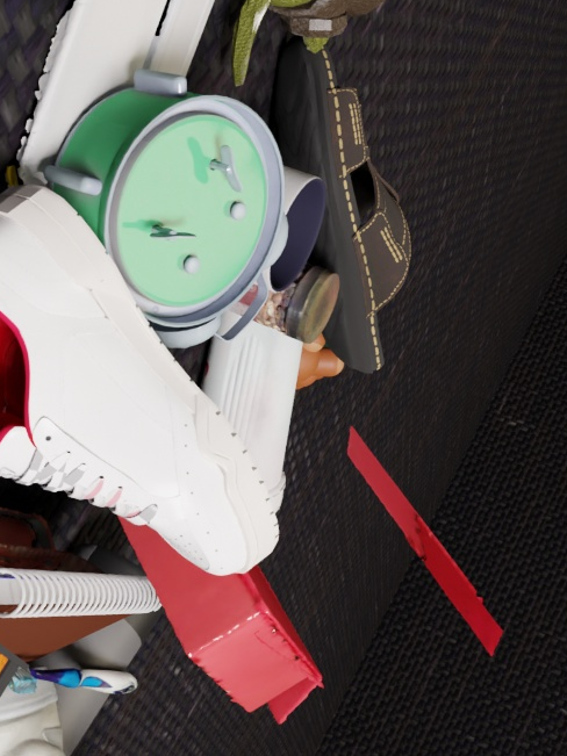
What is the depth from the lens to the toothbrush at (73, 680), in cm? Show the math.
Edges: (11, 679), (136, 680)
True size across the view ≈ 8.1 cm
Size in the image = √((136 - 11)² + (680 - 679)²) = 125 px
Focal length ≈ 1070 px
Distance from the camera = focal length · true size / size in the image = 1070 · 8.1 / 125 = 69.3 cm
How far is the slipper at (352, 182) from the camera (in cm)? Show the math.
Edges: (298, 37), (379, 370)
True size across the view ≈ 26.0 cm
Size in the image = √((379 - 298)² + (370 - 37)²) = 343 px
Distance from the camera = focal length · true size / size in the image = 1070 · 26.0 / 343 = 81.1 cm
